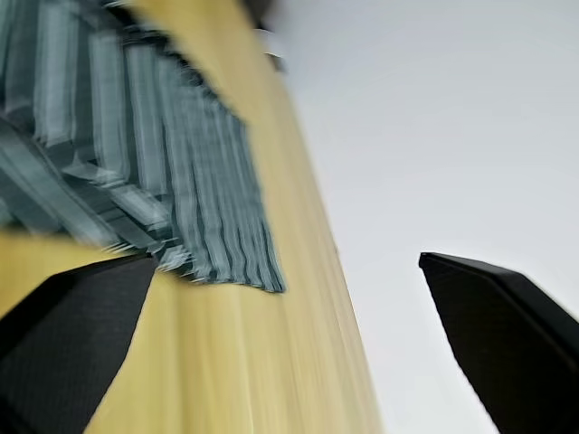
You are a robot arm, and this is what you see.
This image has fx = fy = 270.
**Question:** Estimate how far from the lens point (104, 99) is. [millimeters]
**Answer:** 247 millimeters.

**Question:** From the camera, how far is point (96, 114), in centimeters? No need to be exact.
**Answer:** 23 centimeters.

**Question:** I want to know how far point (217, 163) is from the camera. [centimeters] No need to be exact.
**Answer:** 39 centimeters.

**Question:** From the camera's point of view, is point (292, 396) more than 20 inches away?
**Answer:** No.

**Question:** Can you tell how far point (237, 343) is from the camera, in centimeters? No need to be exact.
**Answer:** 27 centimeters.

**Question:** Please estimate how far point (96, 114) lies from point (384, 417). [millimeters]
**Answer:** 701 millimeters.

